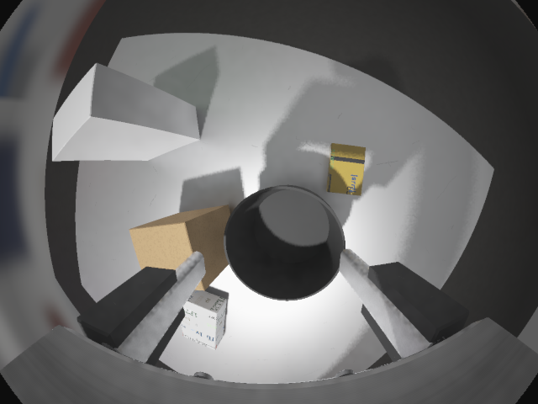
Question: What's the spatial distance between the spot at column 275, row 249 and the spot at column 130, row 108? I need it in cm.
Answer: Roughly 22.5 centimeters

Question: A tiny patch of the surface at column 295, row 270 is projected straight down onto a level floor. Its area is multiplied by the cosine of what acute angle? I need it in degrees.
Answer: Roughly 81 degrees

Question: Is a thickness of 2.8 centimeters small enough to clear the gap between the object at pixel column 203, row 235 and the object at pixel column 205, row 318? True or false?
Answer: True

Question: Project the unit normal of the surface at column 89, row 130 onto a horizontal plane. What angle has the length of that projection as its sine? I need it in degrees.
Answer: Roughly 90 degrees

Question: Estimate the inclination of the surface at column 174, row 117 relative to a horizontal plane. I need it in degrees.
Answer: Roughly 90 degrees

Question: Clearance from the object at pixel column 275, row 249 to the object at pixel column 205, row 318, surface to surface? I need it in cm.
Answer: Roughly 10.2 centimeters

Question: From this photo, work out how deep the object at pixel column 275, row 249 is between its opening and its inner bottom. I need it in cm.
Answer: Roughly 7.2 centimeters

